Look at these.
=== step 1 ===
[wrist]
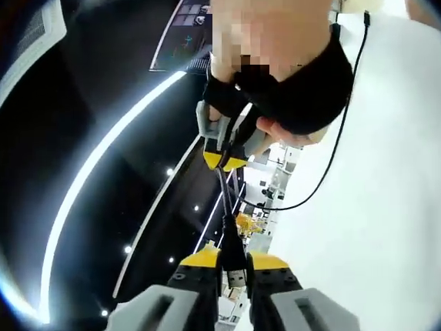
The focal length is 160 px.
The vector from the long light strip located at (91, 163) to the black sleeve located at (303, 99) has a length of 1.85 meters.
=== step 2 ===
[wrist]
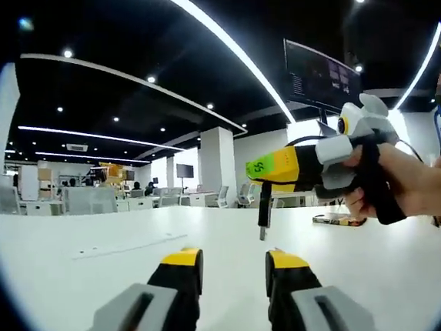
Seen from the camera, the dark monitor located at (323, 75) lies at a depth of 0.61 meters.
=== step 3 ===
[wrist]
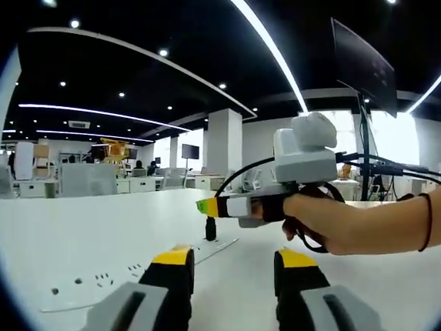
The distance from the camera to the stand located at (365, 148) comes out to 0.54 meters.
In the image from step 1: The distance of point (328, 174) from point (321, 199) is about 0.06 meters.
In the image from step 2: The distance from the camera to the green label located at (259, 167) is 0.15 meters.
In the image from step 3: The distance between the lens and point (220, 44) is 2.17 meters.
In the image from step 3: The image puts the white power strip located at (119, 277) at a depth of 0.11 meters.
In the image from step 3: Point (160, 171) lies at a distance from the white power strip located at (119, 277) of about 4.38 meters.
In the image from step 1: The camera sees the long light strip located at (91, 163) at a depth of 1.29 meters.
